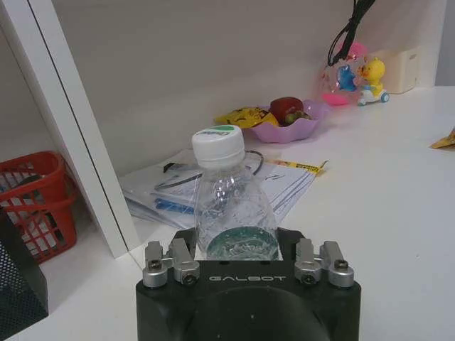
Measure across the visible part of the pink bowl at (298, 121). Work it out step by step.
Real span ≈ 18.5 cm
Edges: (262, 141), (329, 106)
Apparent span = sqrt((329 - 262)^2 + (141 - 106)^2) = 76 px
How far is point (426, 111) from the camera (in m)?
0.667
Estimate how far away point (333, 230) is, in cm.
33.9
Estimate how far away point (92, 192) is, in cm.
32.2
